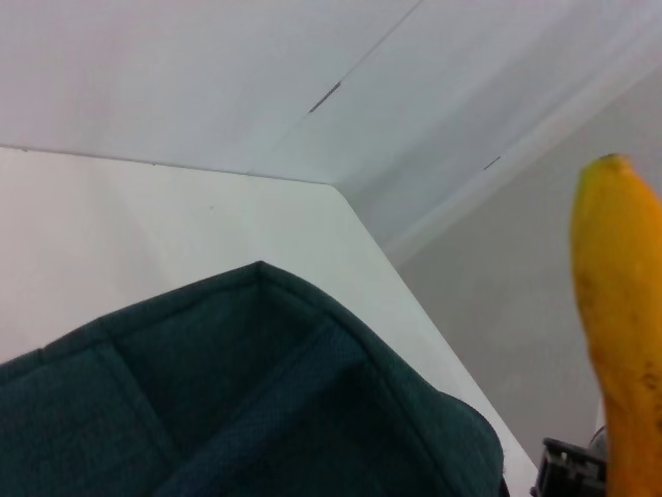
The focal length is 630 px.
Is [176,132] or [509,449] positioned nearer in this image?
[176,132]

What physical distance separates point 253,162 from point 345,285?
17.5 cm

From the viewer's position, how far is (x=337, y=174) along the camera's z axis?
850 mm

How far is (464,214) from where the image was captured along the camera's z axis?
1.52m

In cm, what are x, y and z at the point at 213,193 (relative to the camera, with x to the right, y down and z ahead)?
(-10.9, -5.7, 61.7)

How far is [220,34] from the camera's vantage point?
46.2cm

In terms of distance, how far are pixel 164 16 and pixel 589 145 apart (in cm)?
119.4

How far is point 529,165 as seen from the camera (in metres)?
1.44

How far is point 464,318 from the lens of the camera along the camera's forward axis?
1.54m

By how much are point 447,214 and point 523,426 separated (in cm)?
53.6

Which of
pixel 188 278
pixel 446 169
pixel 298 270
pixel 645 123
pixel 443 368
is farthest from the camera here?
pixel 645 123

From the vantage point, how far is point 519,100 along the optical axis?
1.00 metres

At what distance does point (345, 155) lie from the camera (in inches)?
31.66

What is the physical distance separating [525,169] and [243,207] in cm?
97.8

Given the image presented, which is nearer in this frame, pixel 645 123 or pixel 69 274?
pixel 69 274

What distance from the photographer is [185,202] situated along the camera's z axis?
1.875ft

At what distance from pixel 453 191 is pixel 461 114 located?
378mm

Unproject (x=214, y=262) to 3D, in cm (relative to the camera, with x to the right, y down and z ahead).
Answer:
(-9.6, 1.0, 54.9)

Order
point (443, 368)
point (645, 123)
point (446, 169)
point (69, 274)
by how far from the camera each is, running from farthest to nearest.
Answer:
point (645, 123) → point (446, 169) → point (443, 368) → point (69, 274)

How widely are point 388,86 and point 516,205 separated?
2.824 feet

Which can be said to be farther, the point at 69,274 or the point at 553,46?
the point at 553,46

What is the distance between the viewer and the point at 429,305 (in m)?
1.58

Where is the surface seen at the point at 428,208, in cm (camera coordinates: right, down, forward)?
(21.3, -8.8, 129.2)
